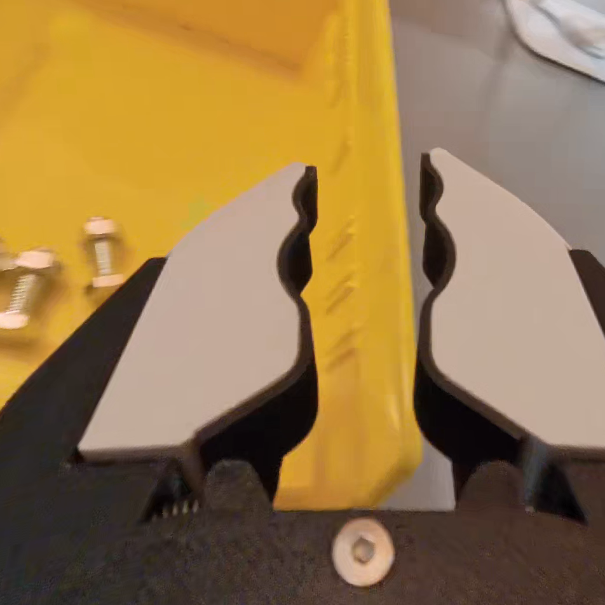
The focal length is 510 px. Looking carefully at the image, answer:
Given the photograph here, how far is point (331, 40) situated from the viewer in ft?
0.93

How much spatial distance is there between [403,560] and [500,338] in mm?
35

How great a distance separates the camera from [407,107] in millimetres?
364

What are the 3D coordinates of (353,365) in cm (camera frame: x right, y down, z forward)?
(1.9, 1.8, 17.7)

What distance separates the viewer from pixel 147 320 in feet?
0.28

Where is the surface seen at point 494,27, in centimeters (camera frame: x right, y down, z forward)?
(20.3, -29.0, 46.9)

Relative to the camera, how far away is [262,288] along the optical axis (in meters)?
0.09

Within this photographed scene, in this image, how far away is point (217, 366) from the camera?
0.08m

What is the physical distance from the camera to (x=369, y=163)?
0.640 ft

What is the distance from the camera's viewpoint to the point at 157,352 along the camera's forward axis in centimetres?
8.2

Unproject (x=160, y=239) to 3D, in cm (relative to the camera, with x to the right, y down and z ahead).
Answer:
(-6.4, -3.4, 25.1)

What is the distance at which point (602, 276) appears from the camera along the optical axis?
0.08 m

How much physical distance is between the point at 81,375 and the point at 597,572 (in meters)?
0.07

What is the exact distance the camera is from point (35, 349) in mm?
217
